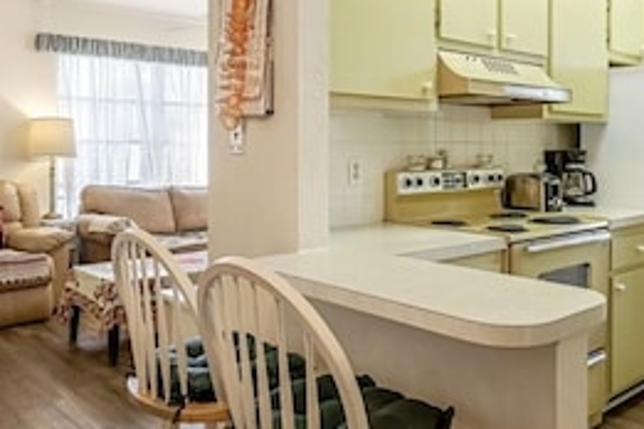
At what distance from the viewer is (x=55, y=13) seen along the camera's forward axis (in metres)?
5.61

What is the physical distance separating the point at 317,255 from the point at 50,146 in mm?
4096

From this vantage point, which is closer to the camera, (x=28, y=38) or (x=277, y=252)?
(x=277, y=252)

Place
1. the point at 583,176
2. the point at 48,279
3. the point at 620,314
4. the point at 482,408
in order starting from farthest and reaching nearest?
the point at 48,279
the point at 583,176
the point at 620,314
the point at 482,408

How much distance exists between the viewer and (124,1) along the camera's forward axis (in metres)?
5.62

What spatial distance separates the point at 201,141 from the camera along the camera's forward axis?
22.0 feet

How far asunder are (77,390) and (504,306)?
9.19 feet

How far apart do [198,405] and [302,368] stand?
0.87ft

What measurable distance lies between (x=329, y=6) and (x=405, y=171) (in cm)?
109

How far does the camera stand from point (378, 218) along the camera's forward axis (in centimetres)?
298

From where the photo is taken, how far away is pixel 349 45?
2.37 m

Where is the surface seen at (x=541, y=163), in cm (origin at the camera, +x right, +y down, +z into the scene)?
(130, -31, 373)

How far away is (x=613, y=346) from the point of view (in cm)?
300

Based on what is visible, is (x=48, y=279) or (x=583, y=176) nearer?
(x=583, y=176)

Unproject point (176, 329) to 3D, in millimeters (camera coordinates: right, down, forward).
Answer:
(-346, 268, 1671)

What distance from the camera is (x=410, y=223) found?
296 centimetres

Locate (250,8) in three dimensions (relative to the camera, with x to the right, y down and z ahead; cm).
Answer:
(-22, -67, 206)

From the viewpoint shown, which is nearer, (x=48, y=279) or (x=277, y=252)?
(x=277, y=252)

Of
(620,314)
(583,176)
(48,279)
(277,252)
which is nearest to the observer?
(277,252)

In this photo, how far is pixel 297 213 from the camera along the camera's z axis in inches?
78.4

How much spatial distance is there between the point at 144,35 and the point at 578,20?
164 inches

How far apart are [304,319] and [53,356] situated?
334 centimetres

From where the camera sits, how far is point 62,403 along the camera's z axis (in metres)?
3.35
